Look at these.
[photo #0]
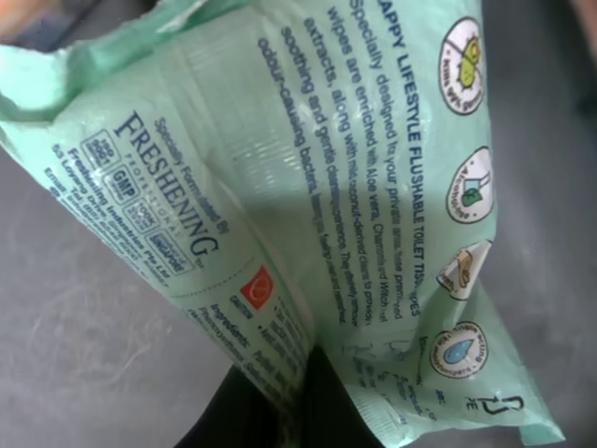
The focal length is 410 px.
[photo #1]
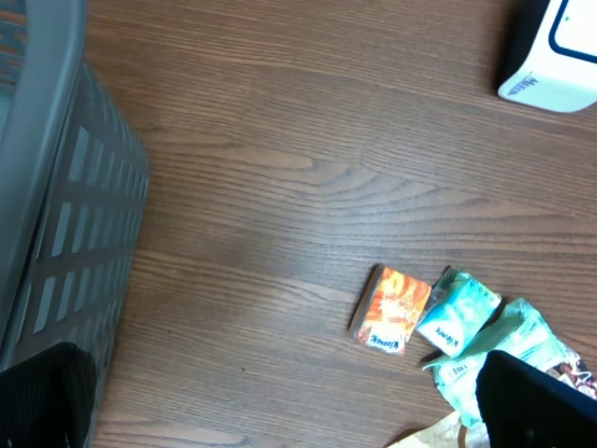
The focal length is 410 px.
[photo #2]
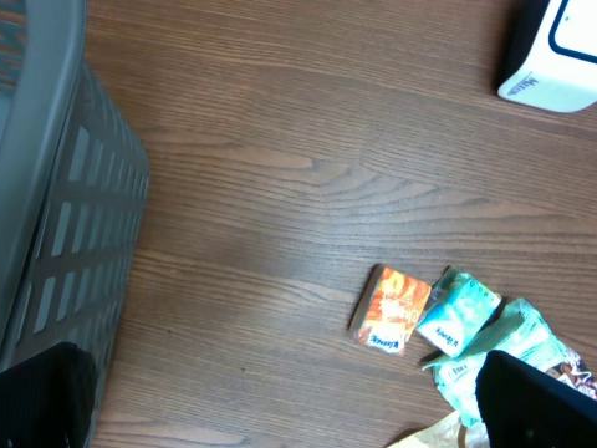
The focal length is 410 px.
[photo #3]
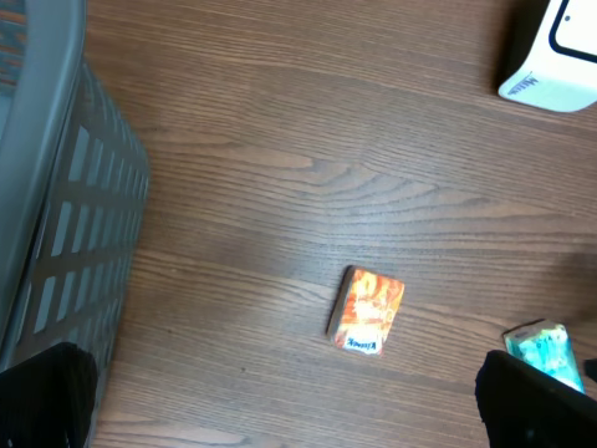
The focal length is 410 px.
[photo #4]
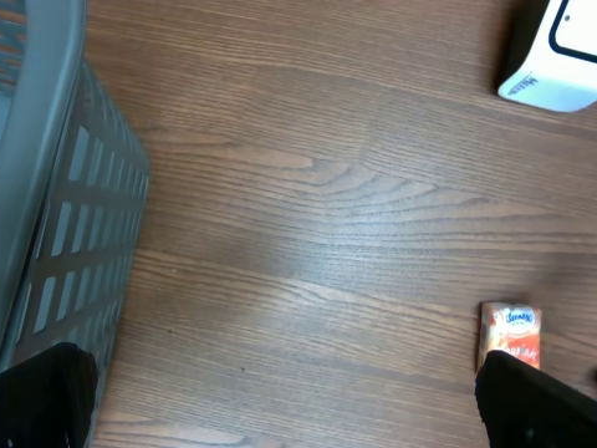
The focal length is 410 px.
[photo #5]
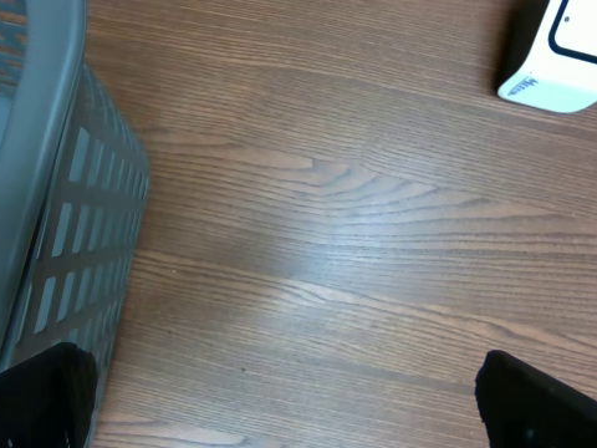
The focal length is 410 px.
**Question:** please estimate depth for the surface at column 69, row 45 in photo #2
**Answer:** 4.5 inches

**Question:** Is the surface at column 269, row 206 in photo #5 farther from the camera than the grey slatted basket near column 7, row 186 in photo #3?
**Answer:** yes

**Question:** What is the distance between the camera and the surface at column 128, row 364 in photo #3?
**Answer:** 15.3 inches

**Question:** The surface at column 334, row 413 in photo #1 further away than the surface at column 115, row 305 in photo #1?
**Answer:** yes

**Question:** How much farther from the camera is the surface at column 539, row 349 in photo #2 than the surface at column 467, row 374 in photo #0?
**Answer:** 12.0 inches

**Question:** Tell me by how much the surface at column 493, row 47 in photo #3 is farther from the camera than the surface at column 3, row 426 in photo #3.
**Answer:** 14.2 inches

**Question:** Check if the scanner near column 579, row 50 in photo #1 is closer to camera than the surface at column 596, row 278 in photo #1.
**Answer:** yes

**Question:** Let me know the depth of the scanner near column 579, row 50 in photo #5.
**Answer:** 14.4 inches

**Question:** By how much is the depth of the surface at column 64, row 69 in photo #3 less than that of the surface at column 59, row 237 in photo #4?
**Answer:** 2.6 inches

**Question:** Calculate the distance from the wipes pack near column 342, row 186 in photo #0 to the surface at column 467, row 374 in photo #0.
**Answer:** 1.9 inches

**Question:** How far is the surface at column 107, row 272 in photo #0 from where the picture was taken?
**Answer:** 3.9 inches

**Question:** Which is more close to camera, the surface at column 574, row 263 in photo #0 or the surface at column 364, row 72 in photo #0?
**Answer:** the surface at column 364, row 72 in photo #0

